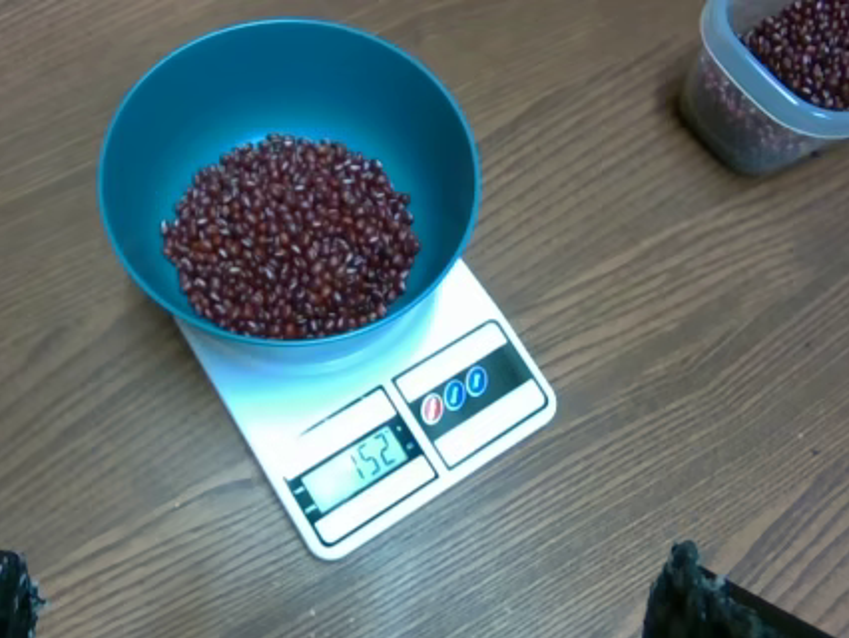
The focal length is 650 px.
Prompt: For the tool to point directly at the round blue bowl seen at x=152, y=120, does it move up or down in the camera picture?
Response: Up.

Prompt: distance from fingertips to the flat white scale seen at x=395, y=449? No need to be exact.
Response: 24 centimeters.

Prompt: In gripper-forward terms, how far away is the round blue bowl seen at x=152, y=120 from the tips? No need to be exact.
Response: 25 centimeters.

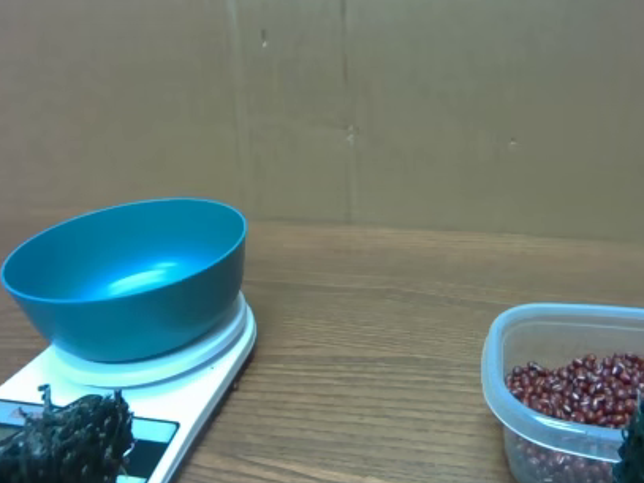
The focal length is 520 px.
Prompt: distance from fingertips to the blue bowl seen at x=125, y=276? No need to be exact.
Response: 41 centimeters.

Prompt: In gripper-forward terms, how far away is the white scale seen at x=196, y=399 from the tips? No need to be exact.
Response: 19 centimeters.

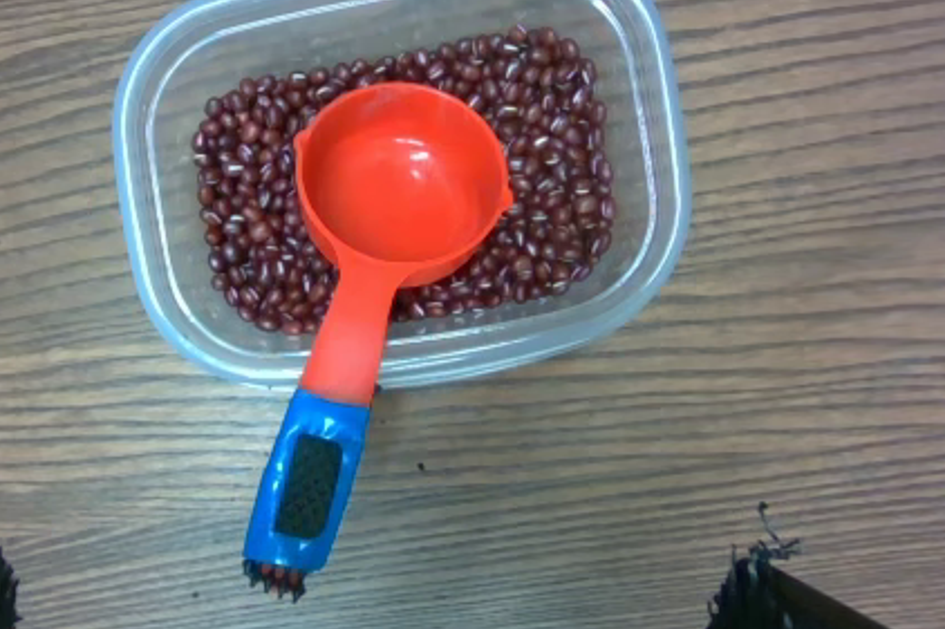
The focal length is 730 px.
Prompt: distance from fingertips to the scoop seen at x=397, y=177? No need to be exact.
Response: 17 centimeters.

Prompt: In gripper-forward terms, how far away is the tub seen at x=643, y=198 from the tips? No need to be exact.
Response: 13 centimeters.

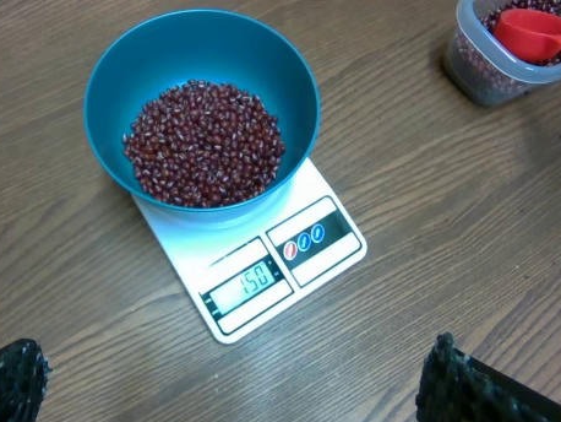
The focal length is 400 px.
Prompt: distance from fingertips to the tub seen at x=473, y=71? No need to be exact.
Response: 41 centimeters.

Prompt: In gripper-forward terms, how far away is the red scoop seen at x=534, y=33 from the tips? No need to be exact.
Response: 33 centimeters.

